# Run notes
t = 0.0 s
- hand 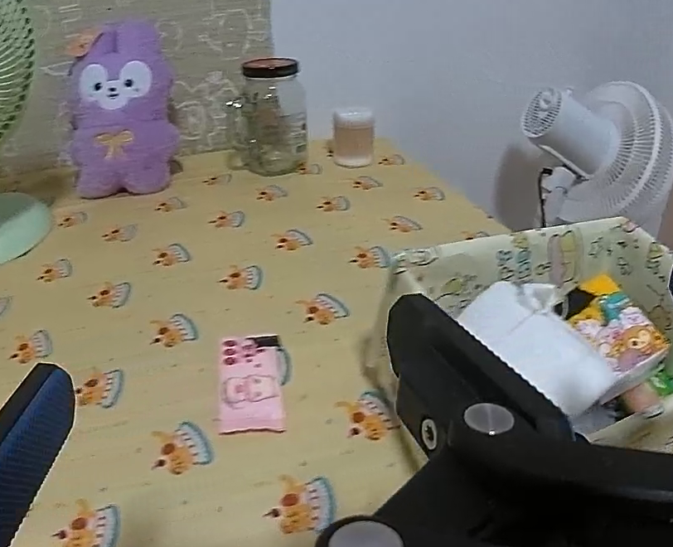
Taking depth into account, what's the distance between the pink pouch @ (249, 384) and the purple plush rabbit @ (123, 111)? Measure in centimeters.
Looks like 39.4cm.
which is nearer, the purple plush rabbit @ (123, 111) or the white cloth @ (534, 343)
Should be the white cloth.
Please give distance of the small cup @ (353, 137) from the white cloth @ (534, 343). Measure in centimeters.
It's about 46.9cm.
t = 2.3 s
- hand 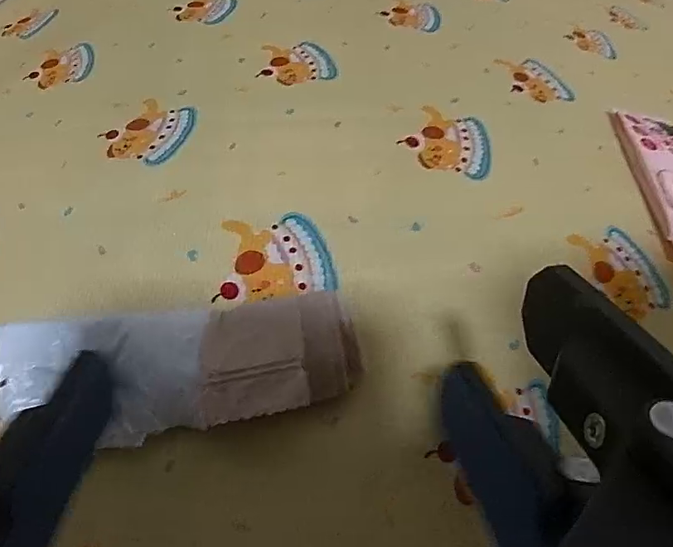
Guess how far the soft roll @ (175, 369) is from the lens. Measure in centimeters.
Approximately 11.5cm.
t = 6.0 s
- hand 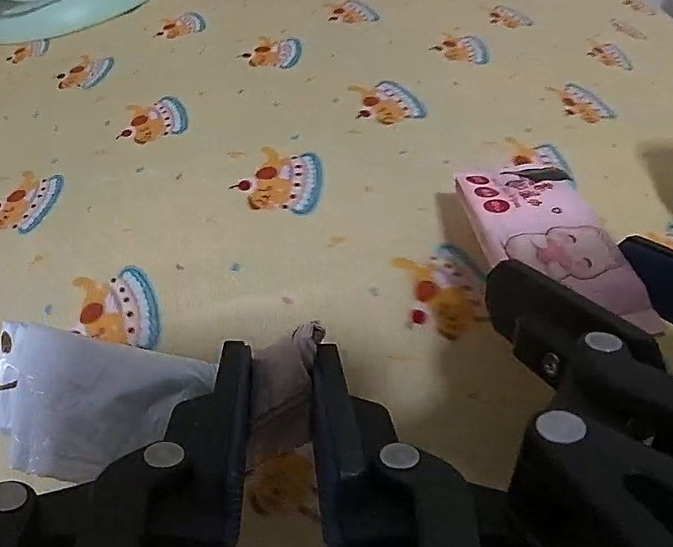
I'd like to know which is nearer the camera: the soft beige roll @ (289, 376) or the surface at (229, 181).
The soft beige roll @ (289, 376) is nearer the lens.
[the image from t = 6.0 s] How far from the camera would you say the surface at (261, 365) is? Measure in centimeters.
That's 11.7cm.
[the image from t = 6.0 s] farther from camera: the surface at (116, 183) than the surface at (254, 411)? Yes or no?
Yes.
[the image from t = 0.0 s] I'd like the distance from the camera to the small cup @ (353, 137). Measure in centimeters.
Roughly 65.3cm from the viewpoint.
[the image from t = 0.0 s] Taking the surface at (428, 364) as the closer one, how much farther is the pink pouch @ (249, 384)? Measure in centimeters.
It's 23.2cm farther away.
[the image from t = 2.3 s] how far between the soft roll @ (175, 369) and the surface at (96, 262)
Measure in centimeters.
My estimate is 5.5cm.
